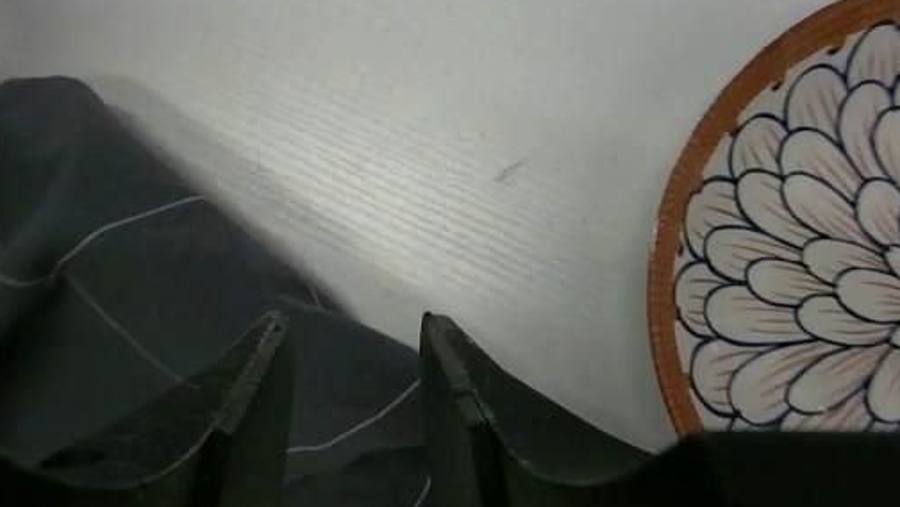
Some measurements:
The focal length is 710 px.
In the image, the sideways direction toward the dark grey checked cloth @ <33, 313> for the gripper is left.
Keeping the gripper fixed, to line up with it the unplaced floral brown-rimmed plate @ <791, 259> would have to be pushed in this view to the left.
